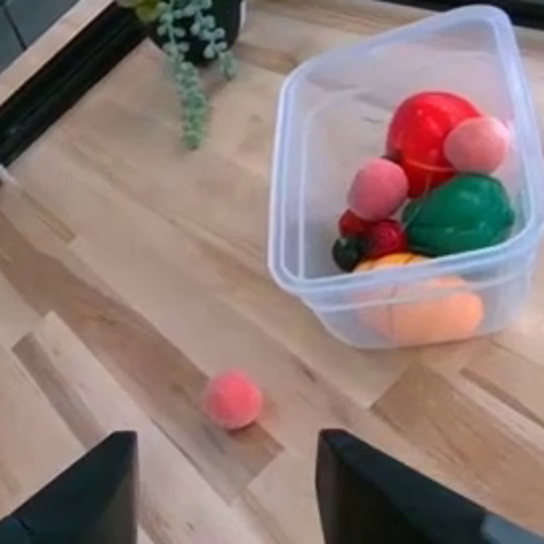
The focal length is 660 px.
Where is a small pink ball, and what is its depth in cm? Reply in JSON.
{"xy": [478, 142], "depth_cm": 33.1}
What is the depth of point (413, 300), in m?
0.304
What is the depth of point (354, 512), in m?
0.088
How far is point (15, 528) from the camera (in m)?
0.071
